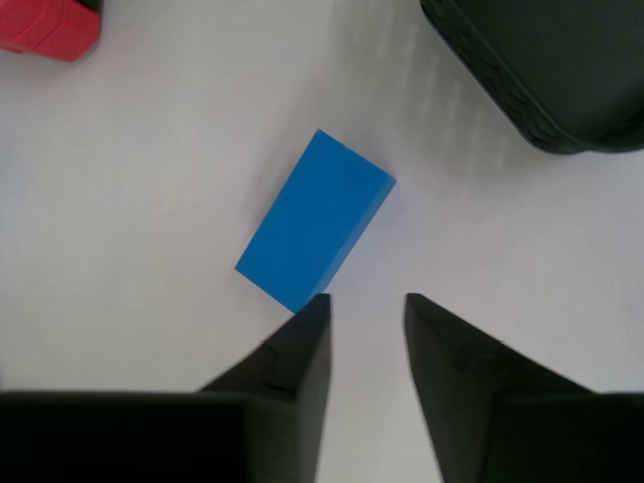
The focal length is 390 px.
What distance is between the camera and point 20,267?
28.3 centimetres

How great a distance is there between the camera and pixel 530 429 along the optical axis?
0.166 ft

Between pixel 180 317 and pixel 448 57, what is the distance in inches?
8.76

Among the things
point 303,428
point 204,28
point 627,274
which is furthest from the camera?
point 204,28

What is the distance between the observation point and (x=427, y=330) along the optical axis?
0.280ft

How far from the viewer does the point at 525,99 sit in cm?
17.6

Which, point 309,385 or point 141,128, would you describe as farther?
point 141,128

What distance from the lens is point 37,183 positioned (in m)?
0.28

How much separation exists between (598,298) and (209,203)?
223 mm

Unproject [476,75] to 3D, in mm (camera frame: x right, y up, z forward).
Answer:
(74, 86, 200)

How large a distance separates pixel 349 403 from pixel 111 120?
237mm

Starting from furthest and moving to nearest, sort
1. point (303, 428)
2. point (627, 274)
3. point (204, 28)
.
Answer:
point (204, 28), point (627, 274), point (303, 428)

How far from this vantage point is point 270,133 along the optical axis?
23.4 cm

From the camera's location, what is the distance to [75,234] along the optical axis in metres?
0.27

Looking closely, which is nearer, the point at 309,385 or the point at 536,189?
the point at 309,385

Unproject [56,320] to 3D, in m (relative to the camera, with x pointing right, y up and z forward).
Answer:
(-0.197, -0.056, 0.278)

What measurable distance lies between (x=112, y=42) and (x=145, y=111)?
5.2 cm

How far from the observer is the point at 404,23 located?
0.21 meters

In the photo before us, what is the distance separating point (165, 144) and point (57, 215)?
3.91 inches

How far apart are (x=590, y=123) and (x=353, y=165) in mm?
111

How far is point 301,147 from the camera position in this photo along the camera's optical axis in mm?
230

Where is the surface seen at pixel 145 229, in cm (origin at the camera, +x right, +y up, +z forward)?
(-12.3, 0.8, 25.7)

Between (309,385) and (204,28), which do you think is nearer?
(309,385)
